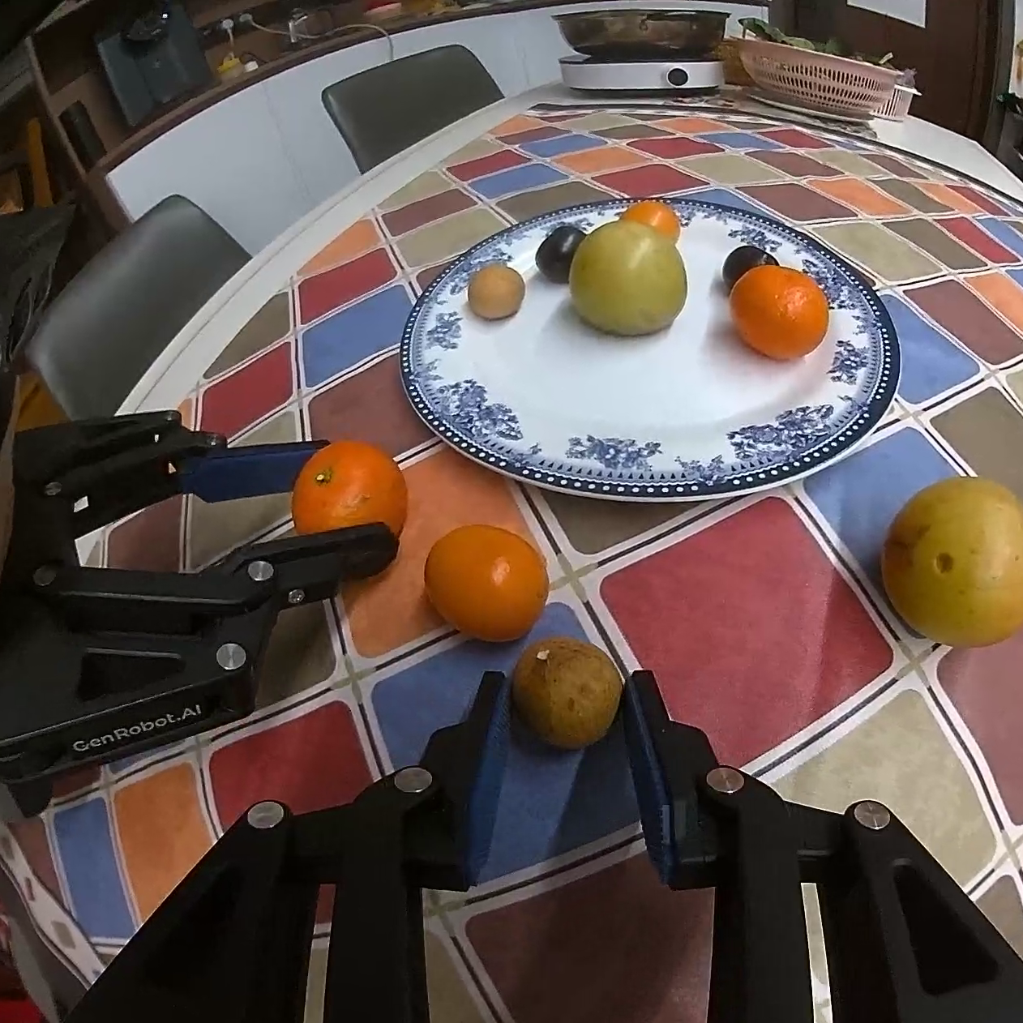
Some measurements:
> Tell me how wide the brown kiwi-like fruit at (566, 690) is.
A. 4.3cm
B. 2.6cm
B. 2.6cm
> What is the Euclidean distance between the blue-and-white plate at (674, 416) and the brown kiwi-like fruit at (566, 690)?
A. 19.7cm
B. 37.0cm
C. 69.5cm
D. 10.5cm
D. 10.5cm
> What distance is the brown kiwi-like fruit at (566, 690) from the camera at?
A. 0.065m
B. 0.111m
B. 0.111m
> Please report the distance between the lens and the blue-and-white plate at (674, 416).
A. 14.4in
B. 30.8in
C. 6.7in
C. 6.7in
